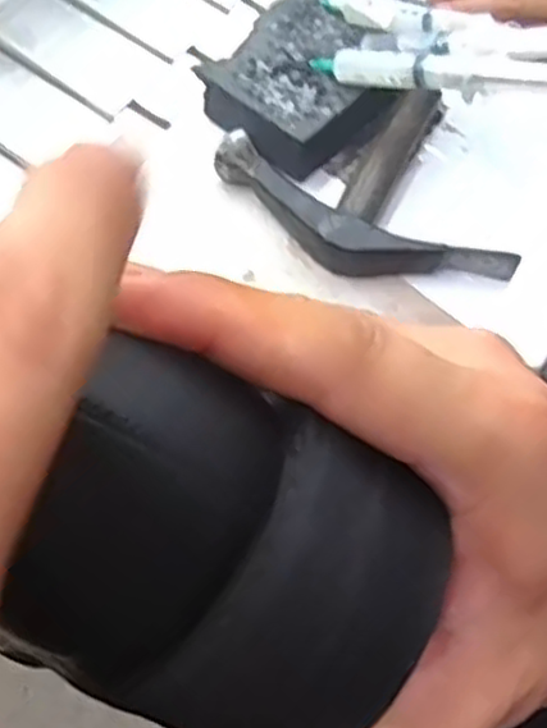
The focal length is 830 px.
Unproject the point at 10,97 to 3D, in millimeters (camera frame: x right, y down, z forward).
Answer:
(-176, -178, 573)

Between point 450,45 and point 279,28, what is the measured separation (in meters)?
0.104

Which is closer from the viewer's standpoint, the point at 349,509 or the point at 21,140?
the point at 349,509

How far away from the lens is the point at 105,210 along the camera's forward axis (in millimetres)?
110

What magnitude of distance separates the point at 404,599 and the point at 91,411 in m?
0.071

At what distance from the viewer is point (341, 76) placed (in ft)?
1.511

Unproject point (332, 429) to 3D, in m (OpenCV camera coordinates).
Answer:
(0.012, 0.013, 0.162)

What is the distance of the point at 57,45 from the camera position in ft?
1.949

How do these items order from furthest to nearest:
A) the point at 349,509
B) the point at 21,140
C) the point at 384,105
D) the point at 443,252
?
the point at 21,140
the point at 384,105
the point at 443,252
the point at 349,509

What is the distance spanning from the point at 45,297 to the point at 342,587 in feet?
0.268

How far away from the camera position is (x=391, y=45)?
1.515 feet

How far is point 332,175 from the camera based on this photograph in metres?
0.481

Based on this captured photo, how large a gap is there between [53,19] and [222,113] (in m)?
0.203

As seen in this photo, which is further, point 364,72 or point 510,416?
point 364,72

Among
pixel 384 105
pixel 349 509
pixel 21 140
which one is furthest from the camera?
pixel 21 140

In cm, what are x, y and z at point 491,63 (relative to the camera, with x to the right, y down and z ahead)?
(10.7, -14.7, 40.9)

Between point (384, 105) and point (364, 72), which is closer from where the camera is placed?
point (364, 72)

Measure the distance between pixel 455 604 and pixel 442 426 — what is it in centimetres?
4.6

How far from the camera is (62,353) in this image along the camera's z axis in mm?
97

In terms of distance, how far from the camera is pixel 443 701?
0.172 m

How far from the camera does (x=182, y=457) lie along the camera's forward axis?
0.143 m

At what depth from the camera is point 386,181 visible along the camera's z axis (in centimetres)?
46.2

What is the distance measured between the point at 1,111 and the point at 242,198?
7.84 inches
